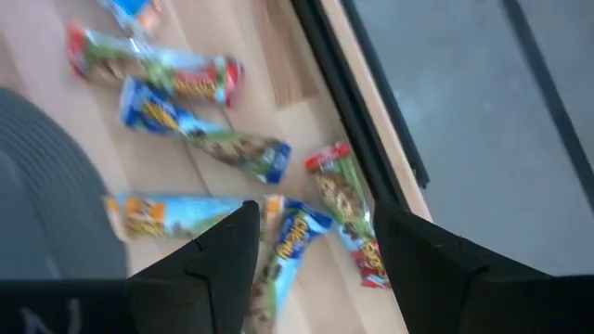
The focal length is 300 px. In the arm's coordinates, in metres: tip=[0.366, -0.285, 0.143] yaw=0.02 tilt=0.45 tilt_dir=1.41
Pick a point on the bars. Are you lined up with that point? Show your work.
Bars: pixel (200, 144)
Where the gripper would land: (293, 200)
Offset right in the picture ≈ -0.073 m
Offset up in the picture ≈ 0.043 m
Picture right, in the arm's axes = (cos(yaw), sin(yaw)) = (cos(0.02), sin(0.02)) = (1.000, 0.020)
Picture up, in the arm's axes = (-sin(yaw), cos(yaw)) = (-0.020, 1.000)
Move = offset right * picture right + offset up * picture up = -0.073 * (1.000, 0.020) + 0.043 * (-0.020, 1.000) = (-0.074, 0.042) m
Goal = tip + move = (0.366, -0.285) + (-0.074, 0.042) = (0.292, -0.243) m
Length of the move = sqrt((-0.074)^2 + 0.042^2) = 0.085 m
Lined up (within 0.02 m)? 0.085 >= 0.02, so no
